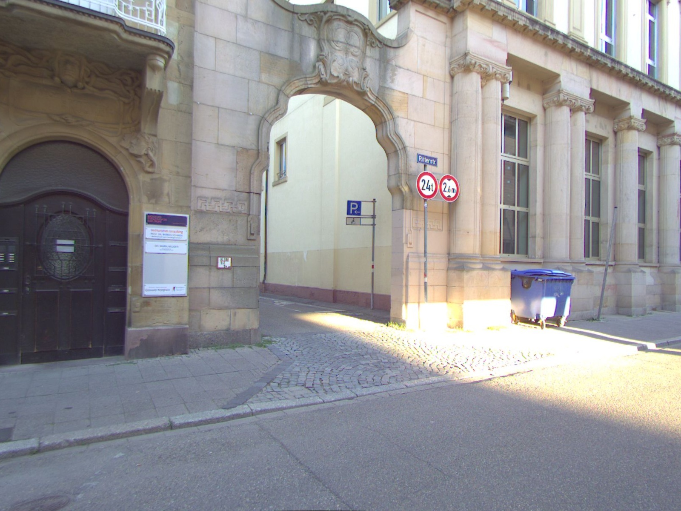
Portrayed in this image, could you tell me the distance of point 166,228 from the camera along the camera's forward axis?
6.16 m

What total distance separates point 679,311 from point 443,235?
9.65 m

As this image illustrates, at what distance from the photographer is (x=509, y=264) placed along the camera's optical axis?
11124 mm

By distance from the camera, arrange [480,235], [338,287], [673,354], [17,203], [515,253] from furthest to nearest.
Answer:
1. [338,287]
2. [515,253]
3. [480,235]
4. [673,354]
5. [17,203]

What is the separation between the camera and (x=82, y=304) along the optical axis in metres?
5.88

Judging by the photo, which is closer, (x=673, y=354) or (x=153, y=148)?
(x=153, y=148)

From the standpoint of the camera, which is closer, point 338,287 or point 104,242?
point 104,242

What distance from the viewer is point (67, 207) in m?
5.79

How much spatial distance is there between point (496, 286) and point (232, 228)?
628 cm

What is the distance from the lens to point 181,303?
6323mm

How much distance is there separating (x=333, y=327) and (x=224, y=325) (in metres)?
2.45

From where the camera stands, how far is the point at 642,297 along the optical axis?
14.8m

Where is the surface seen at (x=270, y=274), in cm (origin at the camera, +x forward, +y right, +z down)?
(1842, -311, 79)

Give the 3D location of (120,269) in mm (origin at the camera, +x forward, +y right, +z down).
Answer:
(6146, -3304, 197)

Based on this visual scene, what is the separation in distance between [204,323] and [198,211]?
1.80 metres

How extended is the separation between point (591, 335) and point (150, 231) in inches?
356

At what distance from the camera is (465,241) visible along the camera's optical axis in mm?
9617

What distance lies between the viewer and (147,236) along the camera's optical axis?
6.03 m

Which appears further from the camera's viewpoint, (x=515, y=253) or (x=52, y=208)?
(x=515, y=253)

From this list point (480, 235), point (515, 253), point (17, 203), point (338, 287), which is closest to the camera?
point (17, 203)

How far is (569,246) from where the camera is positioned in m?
12.0

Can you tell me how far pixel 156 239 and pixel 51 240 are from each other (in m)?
1.37

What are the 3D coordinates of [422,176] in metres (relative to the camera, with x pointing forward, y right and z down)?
(9.20, 1.77, -1.65)
